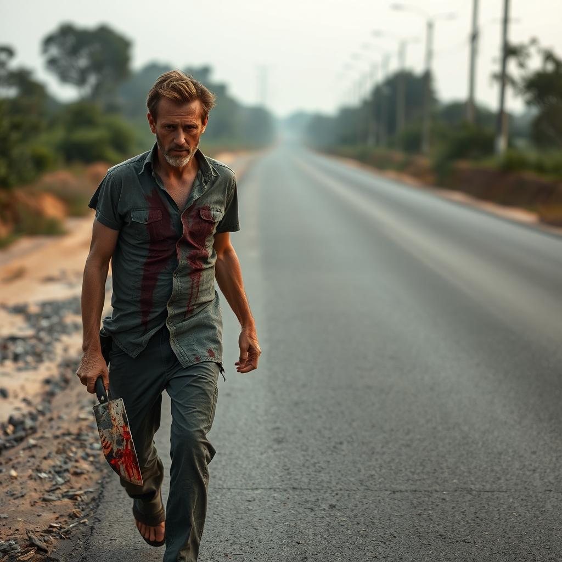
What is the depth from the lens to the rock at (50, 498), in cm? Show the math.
Edges: (41, 497), (58, 497)
Real span across the view: about 7.9 cm
Span in the image = 58 - 41 = 17 px
Focal length: about 860 px
Distance = focal length * real span / span in the image = 860 * 7.9 / 17 = 399.6 cm
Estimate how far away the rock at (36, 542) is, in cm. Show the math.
Edges: (27, 532), (48, 552)
Real span across the view: about 11.9 cm
Span in the image = sqrt((48 - 27)^2 + (552 - 532)^2) = 29 px
Distance = focal length * real span / span in the image = 860 * 11.9 / 29 = 352.9 cm
